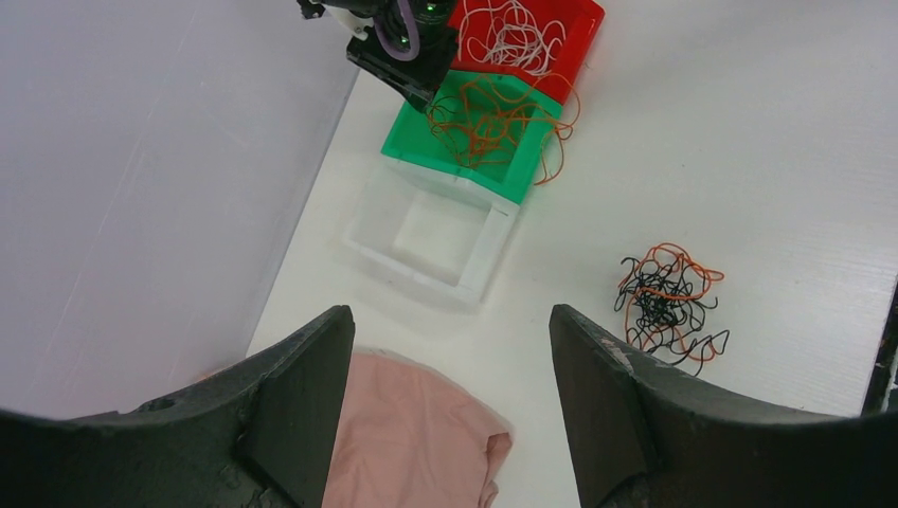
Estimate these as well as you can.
the translucent white plastic bin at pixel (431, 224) L-R distance from jaws (cm; use signs: + is right): -2.8
distance camera to the translucent white plastic bin (cm): 58.6
sideways offset of the pink cloth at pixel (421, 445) from fingertips (cm; count right as positive): -3.5
the pink cloth depth estimate (cm): 49.4
